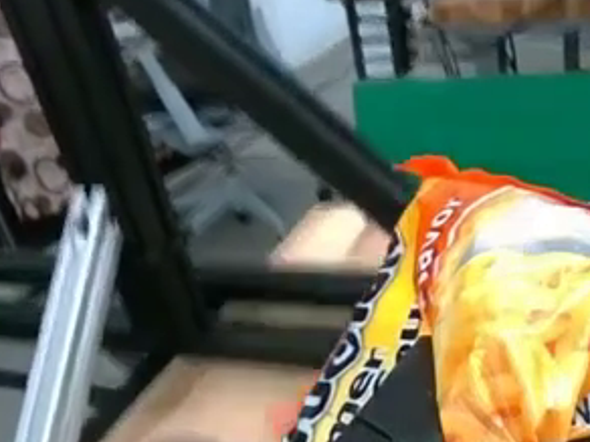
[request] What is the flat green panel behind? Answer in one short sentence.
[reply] The green panel is behind the shiny packet with food pictured on it.
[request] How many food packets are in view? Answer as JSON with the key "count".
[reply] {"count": 1}
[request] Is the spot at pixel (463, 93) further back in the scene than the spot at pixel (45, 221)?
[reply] Nope
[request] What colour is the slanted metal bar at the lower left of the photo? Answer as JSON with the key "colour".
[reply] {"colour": "silver"}
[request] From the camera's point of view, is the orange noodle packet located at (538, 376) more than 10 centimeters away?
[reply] Nope
